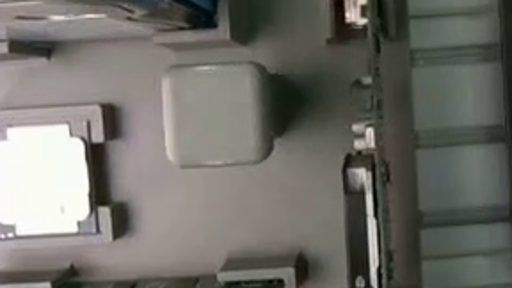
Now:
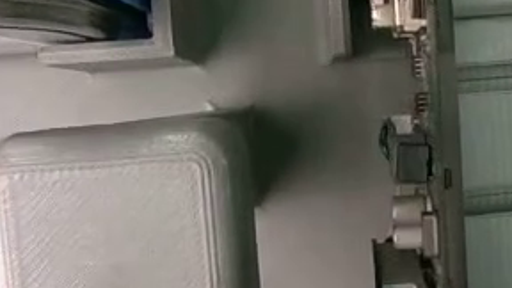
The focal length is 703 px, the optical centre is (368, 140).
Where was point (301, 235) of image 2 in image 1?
[308, 157]
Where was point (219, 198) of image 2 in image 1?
[255, 89]
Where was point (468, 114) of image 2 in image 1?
[421, 80]
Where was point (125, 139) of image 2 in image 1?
[219, 66]
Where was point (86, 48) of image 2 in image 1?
[180, 34]
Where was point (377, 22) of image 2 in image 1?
[346, 19]
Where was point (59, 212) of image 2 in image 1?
[194, 93]
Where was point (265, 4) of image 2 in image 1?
[287, 7]
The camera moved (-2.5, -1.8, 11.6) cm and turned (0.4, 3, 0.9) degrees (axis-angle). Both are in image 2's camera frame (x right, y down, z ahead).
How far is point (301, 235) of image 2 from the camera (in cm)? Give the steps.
In image 1: (308, 157)
Lens distortion: small
With the camera's turn undone = (308, 157) rotated by (-0.4, -3, -0.9) degrees = (271, 163)
Disparity in y = 163 - 235 = -72 px
Pixels from centre = 163 - 140 = 23 px
Depth = (focal length * move down - pixels from centre * move ahead) / disparity = (703 * (-1.8) - 23 * 11.6) / (-72) = (-1265.4 - 266.8) / (-72) = -1532.2 / (-72) = 21.3 cm
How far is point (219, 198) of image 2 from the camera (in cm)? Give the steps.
In image 1: (255, 89)
Lens distortion: small
With the camera's turn undone = (255, 89) rotated by (-0.4, -3, -0.9) degrees = (216, 96)
Disparity in y = 96 - 198 = -102 px
Pixels from centre = 96 - 140 = -44 px
Depth = (focal length * move down - pixels from centre * move ahead) / disparity = (703 * (-1.8) - (-44) * 11.6) / (-102) = (-1265.4 - (-510.4)) / (-102) = -755 / (-102) = 7.4 cm
